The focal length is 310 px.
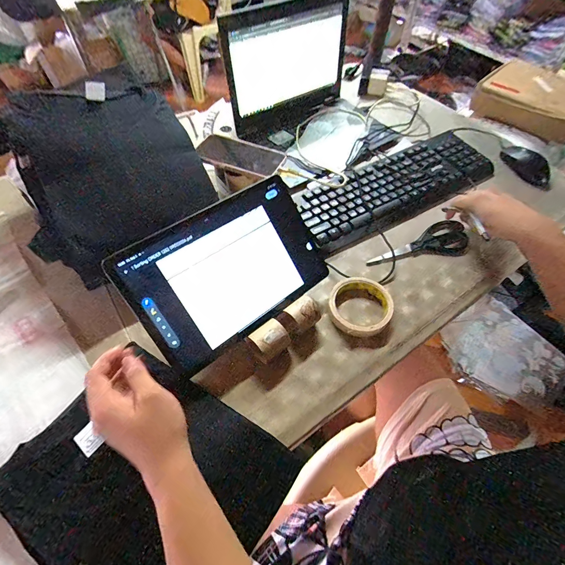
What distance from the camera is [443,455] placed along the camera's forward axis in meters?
0.50

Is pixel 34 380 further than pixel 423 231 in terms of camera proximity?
No

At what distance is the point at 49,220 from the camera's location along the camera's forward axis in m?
0.41

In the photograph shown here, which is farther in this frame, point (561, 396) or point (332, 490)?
point (561, 396)

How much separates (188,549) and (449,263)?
0.52 m

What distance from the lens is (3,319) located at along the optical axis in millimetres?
452

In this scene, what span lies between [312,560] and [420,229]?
0.56m

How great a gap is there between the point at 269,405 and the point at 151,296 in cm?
19.4

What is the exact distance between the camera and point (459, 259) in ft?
1.71

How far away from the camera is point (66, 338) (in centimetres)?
42.8

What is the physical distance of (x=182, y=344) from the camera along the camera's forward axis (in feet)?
1.19

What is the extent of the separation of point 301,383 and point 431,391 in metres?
0.32

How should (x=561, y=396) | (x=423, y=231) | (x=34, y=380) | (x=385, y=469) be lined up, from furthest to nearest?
(x=561, y=396), (x=423, y=231), (x=385, y=469), (x=34, y=380)

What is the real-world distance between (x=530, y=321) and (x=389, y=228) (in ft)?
3.33

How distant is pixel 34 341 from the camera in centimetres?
42.8

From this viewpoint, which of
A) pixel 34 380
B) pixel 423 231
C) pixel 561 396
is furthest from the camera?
pixel 561 396

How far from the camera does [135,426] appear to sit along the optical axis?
27.4 cm

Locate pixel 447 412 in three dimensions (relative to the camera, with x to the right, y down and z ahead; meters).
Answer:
(0.300, 0.235, 0.554)

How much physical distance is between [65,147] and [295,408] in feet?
1.60

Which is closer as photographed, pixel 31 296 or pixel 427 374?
pixel 31 296

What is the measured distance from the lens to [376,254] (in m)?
0.54

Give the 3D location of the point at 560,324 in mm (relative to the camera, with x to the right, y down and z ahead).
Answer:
(1028, 154, 1132)

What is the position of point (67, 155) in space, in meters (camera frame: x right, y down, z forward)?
(-0.311, -0.183, 0.441)
